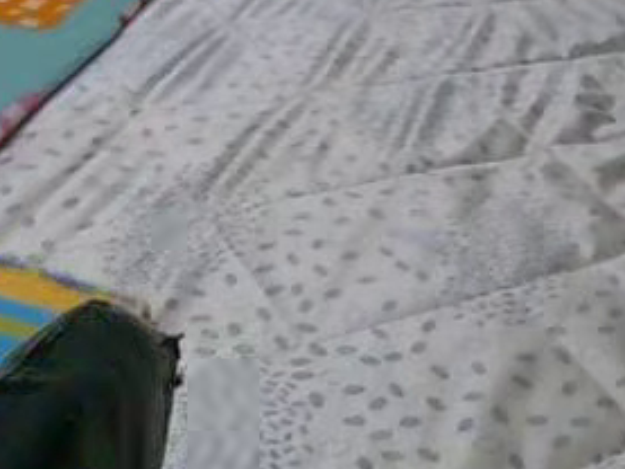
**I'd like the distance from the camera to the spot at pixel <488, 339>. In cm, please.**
About 37 cm.

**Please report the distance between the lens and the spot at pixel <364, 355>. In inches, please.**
About 14 in.

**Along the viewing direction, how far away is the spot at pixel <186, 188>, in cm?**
About 44 cm.

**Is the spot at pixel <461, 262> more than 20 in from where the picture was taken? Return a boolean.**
False

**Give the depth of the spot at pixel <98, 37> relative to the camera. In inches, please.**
About 22 in.

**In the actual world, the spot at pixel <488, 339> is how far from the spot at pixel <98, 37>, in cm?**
About 30 cm.

